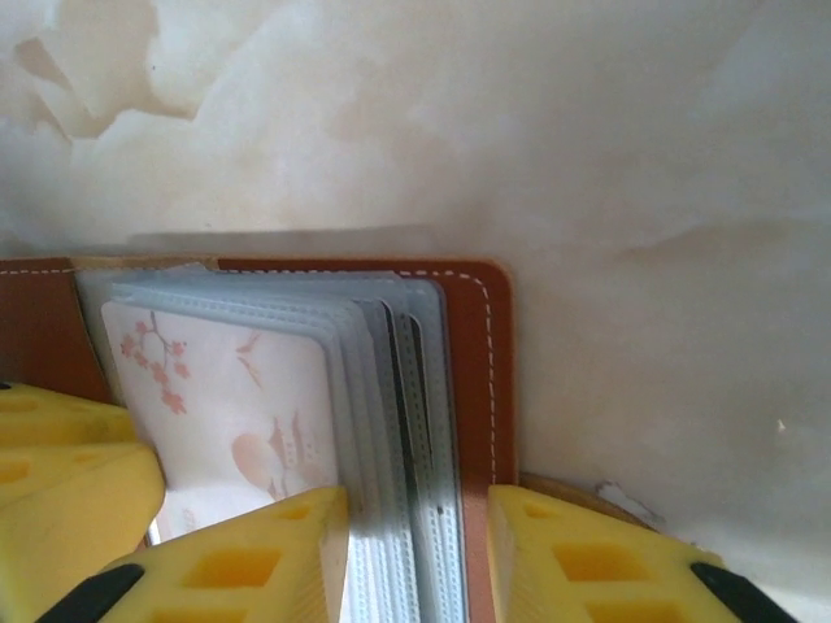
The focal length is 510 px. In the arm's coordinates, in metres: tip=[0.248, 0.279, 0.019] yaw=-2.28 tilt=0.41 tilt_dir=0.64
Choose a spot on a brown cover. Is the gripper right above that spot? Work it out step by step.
Brown cover: at (47, 353)
Spot straight below the gripper: (421, 505)
Error right in the image ≈ -0.104 m
Error up in the image ≈ 0.012 m
Image right, in the arm's axes = (cos(yaw), sin(yaw)) = (cos(-2.28), sin(-2.28)) = (-0.651, -0.759)
Image up, in the arm's axes = (-sin(yaw), cos(yaw)) = (0.759, -0.651)
Move = error right × image right + error up × image up = -0.104 × (-0.651, -0.759) + 0.012 × (0.759, -0.651) = (0.077, 0.071) m
Goal = tip + move = (0.248, 0.279) + (0.077, 0.071) = (0.325, 0.350) m
Distance to move = √(0.077² + 0.071²) = 0.105 m
Lined up (within 0.02 m)? 0.105 ≥ 0.02, so no
